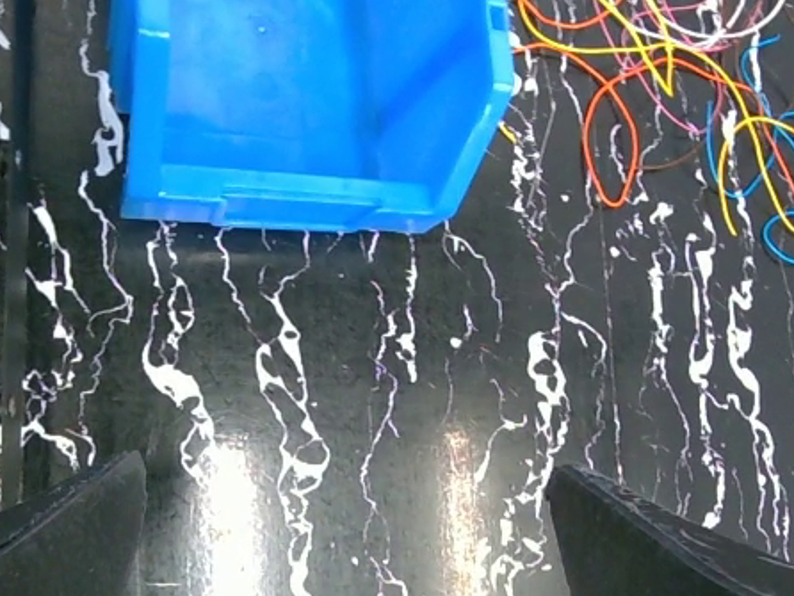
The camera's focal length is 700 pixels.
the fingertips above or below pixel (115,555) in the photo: above
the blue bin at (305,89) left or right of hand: left
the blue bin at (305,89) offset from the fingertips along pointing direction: 11 in
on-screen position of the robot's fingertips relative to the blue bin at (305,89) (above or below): below
